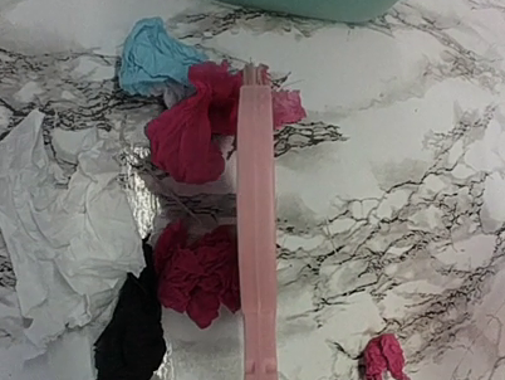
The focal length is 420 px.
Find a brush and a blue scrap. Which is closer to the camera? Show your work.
Brush: pixel (254, 267), depth ≈ 10.5 cm
Blue scrap: pixel (153, 58), depth ≈ 21.9 cm
Comparison: 10.5 < 21.9
Answer: brush
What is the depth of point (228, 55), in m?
0.262
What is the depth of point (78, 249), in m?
0.202
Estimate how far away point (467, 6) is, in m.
0.395
